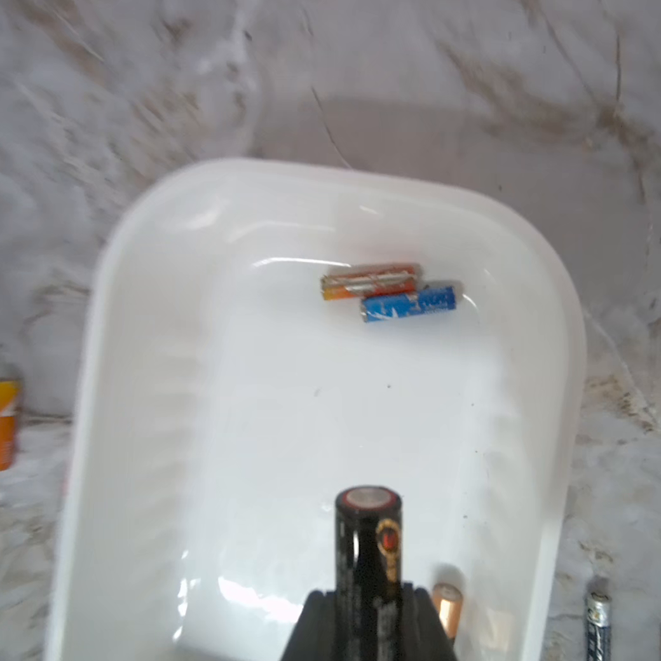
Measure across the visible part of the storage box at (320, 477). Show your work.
Real size: about 16.5 cm
Endpoints: (72, 446), (564, 509)
Apparent size = sqrt((564 - 72)^2 + (509 - 446)^2) = 496 px
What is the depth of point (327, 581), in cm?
20.4
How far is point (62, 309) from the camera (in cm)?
21.6
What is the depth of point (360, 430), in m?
0.202
